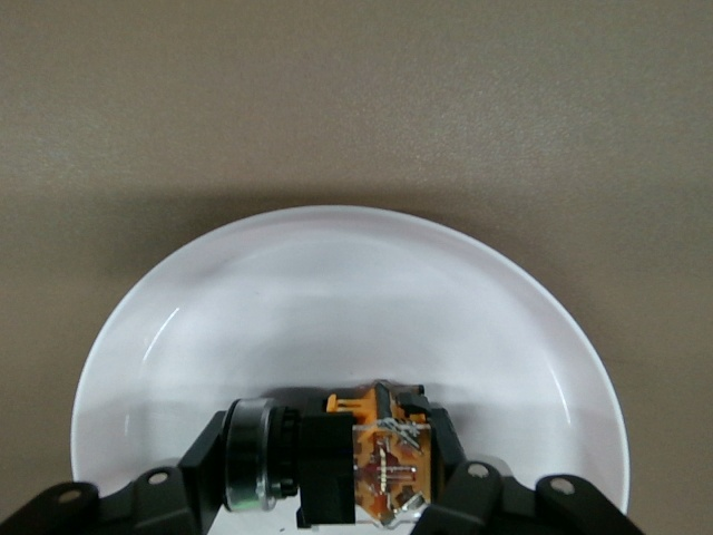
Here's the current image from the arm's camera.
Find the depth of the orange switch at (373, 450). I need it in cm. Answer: I'd estimate 13.2cm.
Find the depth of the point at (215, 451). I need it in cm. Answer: I'd estimate 13.2cm.
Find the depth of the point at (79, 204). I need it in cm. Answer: I'd estimate 15.1cm.
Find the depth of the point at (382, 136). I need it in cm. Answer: I'd estimate 14.1cm.
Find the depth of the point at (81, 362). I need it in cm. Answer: I'd estimate 16.3cm.
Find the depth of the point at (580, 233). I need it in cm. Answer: I'd estimate 14.3cm.
